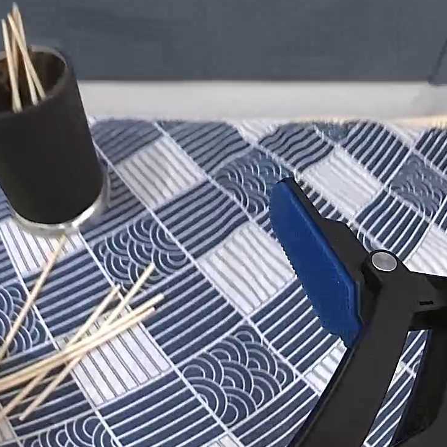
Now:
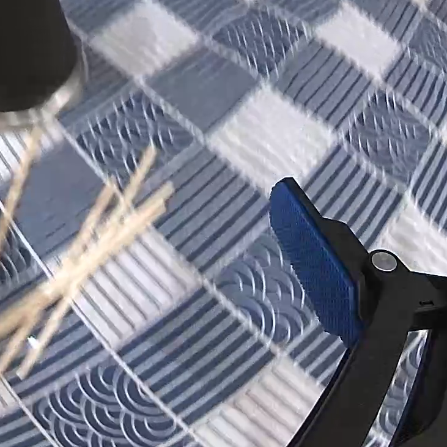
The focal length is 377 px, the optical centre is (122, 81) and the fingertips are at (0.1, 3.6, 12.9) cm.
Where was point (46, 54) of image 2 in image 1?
[76, 178]
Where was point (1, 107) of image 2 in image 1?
[36, 218]
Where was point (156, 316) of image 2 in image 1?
[134, 388]
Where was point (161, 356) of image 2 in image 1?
[134, 419]
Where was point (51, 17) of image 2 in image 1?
[82, 155]
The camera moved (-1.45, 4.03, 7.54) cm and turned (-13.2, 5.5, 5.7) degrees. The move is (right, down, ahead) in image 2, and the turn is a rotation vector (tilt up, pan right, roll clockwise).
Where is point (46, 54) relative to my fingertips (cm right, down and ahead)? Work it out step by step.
In image 1: (76, 178)
Lens distortion: too large to triangulate
Depth by eye ~ 27.7 cm
Right of the camera = (x - centre x) * depth / focal length = (46 - 122) * 27.7 / 377 = -5.6 cm
Down from the camera = (y - centre y) * depth / focal length = (54 - 81) * 27.7 / 377 = -2.0 cm
Offset = (right, down, depth) - fingertips = (-5.6, -2.0, 27.7) - (0.1, 3.6, 12.9) = (-5.7, -5.6, 14.8) cm
Is that point where the fingertips would close? no
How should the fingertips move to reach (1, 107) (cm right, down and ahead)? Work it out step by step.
In image 1: (36, 218)
Lens distortion: too large to triangulate
Depth by eye ~ 29.1 cm
Right of the camera ~ -9.7 cm
Down from the camera ~ 2.1 cm
Offset = (right, down, depth) - fingertips = (-9.7, 2.1, 29.1) - (0.1, 3.6, 12.9) = (-9.8, -1.5, 16.2) cm
Is that point where the fingertips would close? no
